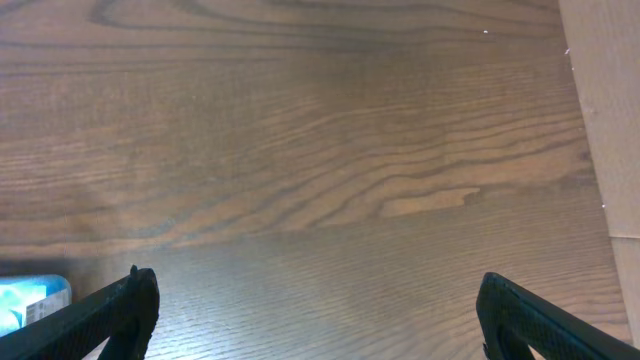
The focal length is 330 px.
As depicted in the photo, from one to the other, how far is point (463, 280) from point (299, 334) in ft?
0.613

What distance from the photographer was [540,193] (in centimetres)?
37.6

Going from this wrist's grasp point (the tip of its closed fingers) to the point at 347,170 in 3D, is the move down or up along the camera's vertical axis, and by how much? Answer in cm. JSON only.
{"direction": "up", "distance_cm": 4.4}

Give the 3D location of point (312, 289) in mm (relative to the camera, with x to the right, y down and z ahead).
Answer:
(-5, 116, 339)

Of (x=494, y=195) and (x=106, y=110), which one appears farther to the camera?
(x=494, y=195)

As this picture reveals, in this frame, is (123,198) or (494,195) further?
(494,195)

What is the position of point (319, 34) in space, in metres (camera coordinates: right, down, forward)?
(0.003, -0.165, 0.371)

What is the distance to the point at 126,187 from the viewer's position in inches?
13.10

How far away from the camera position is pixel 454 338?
1.139 ft

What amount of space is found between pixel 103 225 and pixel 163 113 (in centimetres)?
13.0

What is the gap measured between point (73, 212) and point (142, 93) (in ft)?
0.460

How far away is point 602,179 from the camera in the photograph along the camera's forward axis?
0.382m

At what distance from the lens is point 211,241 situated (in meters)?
0.335

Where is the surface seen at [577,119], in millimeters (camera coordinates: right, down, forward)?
(318, -72, 392)

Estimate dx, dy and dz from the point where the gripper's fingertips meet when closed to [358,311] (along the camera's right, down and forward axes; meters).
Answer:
(0.044, 0.105, 0.246)

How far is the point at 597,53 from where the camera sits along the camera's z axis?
1.227 ft

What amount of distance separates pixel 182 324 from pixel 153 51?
0.289m

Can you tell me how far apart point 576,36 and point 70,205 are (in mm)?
606

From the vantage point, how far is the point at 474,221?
1.195ft

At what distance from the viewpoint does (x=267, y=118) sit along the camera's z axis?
1.164 ft

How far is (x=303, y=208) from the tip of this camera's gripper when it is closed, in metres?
0.253

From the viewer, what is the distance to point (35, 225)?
32.1 centimetres

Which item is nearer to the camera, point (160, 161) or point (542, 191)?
point (160, 161)

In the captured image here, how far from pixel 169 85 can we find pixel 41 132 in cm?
13.6

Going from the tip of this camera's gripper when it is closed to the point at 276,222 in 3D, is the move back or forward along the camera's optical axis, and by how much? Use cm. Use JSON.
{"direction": "forward", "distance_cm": 24.9}
